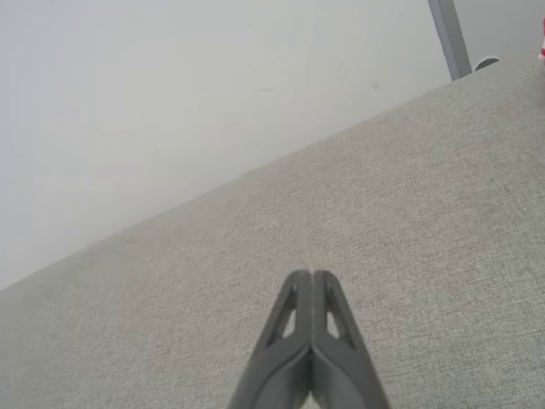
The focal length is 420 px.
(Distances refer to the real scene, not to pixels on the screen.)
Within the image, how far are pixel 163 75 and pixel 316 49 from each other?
0.203 meters

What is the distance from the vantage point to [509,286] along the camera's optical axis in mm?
190

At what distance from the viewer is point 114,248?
18.62 inches

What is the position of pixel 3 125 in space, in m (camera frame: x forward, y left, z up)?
(0.602, 0.368, 0.107)

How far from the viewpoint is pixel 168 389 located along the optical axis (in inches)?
9.98

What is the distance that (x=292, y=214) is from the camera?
32.5 centimetres

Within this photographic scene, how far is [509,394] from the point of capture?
159 mm

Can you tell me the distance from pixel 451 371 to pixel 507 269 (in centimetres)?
5.9

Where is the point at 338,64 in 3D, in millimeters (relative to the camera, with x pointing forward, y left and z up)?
(558, -89, 186)

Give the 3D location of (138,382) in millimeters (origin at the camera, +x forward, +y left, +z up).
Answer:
(273, 84, -113)

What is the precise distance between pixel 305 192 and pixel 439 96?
14.8 cm

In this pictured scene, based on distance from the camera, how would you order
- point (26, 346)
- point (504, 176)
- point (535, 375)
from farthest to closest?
1. point (26, 346)
2. point (504, 176)
3. point (535, 375)

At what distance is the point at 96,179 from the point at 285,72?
31.8 centimetres

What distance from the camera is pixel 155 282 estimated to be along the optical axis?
35.7 cm

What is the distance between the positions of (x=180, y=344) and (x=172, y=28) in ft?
1.346

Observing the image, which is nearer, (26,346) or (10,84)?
(26,346)

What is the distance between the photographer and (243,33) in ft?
1.774

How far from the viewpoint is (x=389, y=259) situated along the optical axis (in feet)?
0.780

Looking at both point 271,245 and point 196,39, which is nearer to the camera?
point 271,245

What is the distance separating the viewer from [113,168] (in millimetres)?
634

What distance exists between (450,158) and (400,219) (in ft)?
0.205

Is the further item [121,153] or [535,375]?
[121,153]

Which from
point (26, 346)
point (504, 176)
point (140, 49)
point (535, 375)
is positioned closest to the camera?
point (535, 375)
